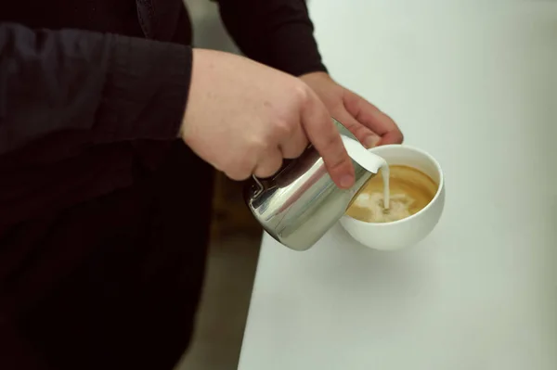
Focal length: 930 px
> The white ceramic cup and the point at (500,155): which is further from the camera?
Ranking the white ceramic cup and the point at (500,155) by depth, the farther comes out as the point at (500,155).
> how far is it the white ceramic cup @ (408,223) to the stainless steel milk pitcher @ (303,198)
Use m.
Taking depth into account, the white ceramic cup @ (408,223) and the stainless steel milk pitcher @ (303,198) are 0.095 metres apart.
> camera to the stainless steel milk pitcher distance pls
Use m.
From where the picture was taken, the stainless steel milk pitcher is about 0.787 metres away.
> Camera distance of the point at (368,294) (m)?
Measured from the camera, the point at (368,294) is 0.852 metres away.
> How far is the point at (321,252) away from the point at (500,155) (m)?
distance from the point at (321,252) to the point at (500,155) is roughly 0.210 metres
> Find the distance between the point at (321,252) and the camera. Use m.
In this image, the depth of the point at (321,252) is roughly 0.891 metres.
